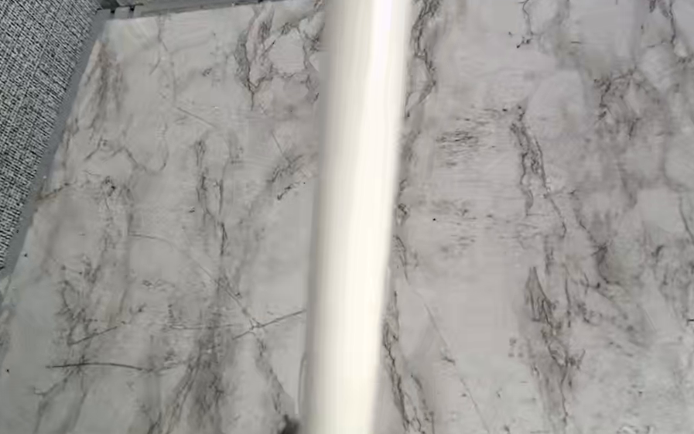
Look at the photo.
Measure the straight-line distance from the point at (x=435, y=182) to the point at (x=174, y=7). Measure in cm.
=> 39.5 centimeters
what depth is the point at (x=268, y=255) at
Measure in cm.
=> 45.1 centimeters
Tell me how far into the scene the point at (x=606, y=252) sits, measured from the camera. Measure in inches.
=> 16.0 inches
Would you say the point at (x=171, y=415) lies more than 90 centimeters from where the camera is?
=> No
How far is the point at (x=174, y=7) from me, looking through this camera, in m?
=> 0.610 meters
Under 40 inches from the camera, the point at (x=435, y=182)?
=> Yes
